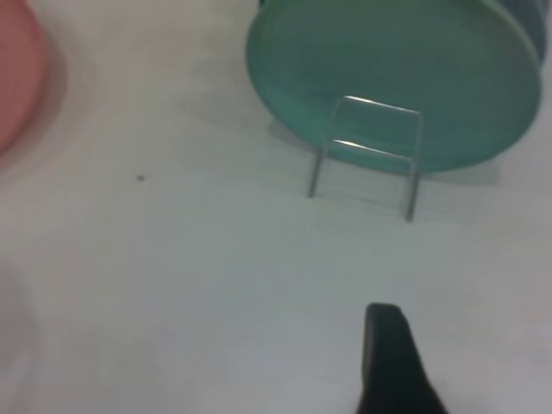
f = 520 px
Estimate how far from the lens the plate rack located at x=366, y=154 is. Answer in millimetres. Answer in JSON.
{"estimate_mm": 445}
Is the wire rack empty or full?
The wire rack is empty.
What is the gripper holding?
Nothing
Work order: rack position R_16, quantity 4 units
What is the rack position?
R_16
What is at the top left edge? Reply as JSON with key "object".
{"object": "part of a round pinkish-red object, like a plate"}
